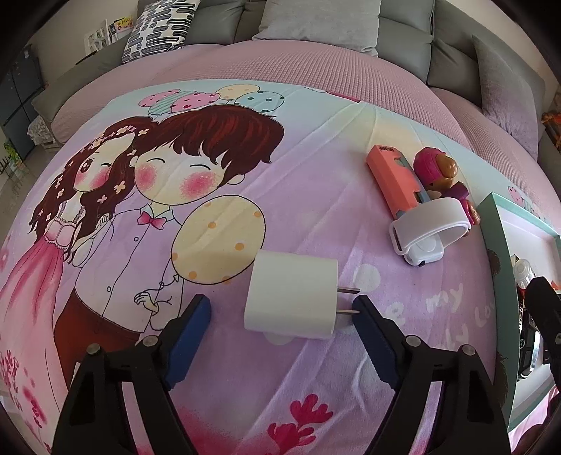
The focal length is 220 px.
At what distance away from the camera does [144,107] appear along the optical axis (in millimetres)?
212

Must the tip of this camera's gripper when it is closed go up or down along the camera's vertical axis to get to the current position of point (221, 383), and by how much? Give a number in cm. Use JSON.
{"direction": "down", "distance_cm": 4.1}

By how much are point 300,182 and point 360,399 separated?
5.87 inches

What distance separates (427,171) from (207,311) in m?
0.186

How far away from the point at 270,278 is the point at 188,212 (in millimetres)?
83

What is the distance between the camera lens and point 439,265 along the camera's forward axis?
129mm

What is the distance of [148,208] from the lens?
0.143m

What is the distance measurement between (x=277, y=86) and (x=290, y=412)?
1.114 ft

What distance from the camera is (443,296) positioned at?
0.388ft

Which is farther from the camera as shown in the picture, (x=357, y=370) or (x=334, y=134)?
(x=334, y=134)

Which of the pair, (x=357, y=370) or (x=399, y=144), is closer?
(x=357, y=370)

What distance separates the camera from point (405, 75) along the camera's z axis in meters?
0.384

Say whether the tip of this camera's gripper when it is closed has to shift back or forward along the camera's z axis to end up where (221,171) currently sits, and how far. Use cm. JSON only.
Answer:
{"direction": "forward", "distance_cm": 2.6}

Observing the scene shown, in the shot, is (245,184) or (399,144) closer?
(245,184)

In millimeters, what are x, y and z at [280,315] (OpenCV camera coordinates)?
(0, 33, 93)

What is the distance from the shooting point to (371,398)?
90 mm

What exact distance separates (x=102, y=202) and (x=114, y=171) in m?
0.036

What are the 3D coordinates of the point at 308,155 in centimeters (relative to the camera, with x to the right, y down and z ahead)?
(2.4, -7.1, 16.7)

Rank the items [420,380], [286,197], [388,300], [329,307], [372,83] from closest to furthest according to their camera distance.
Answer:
[420,380] → [329,307] → [388,300] → [286,197] → [372,83]

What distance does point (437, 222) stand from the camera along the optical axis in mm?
101

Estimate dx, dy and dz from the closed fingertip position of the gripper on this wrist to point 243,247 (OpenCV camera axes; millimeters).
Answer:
(-22, -31, 1)

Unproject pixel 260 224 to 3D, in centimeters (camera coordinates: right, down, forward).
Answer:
(-1.2, -1.1, 13.8)

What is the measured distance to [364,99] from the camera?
0.859 ft

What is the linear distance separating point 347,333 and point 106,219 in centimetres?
19.9

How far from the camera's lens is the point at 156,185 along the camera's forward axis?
151 mm

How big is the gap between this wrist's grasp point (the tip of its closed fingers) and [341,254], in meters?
0.047

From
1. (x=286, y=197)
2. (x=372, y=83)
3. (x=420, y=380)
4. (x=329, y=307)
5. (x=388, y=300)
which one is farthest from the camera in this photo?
(x=372, y=83)
